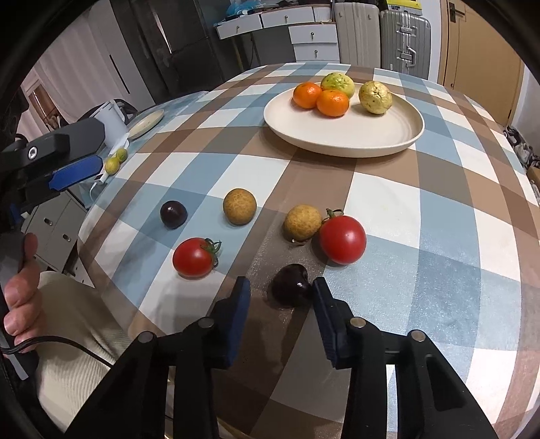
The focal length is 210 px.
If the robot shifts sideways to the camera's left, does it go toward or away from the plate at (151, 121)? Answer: toward
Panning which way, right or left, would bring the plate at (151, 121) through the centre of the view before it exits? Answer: left
